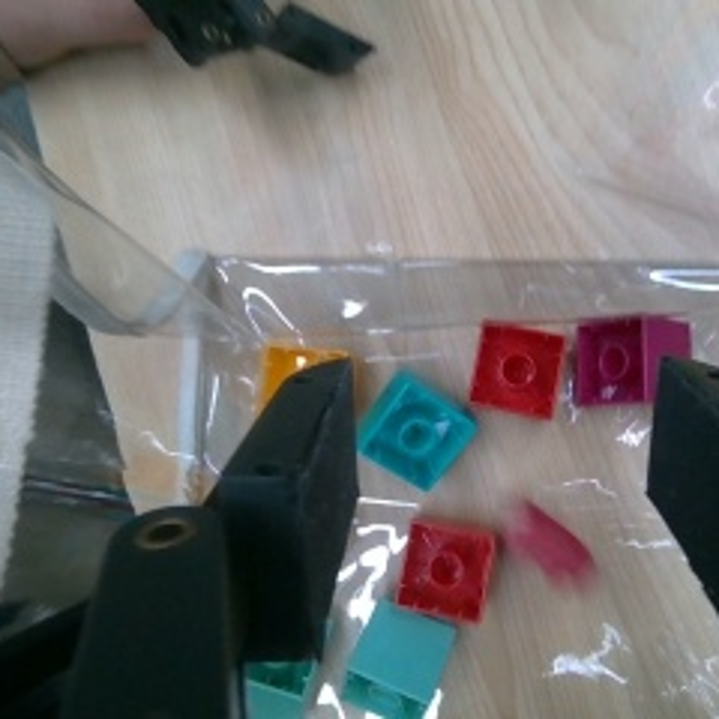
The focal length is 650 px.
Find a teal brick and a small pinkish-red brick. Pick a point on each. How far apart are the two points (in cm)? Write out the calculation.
Teal brick: pixel (417, 429), depth ≈ 24.7 cm
Small pinkish-red brick: pixel (552, 540), depth ≈ 25.2 cm
Offset across the image ≈ 6.8 cm
Depth offset = 25.2 - 24.7 = 0.5 cm
Straight-line distance = √(offset across the image² + depth offset²) = √(6.8² + 0.5²) = 6.8 cm
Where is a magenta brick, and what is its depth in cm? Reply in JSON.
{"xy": [630, 358], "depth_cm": 23.7}
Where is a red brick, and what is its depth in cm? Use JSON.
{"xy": [516, 369], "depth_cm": 24.5}
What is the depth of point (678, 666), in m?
0.243
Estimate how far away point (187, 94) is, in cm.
28.8
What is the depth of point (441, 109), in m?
0.278
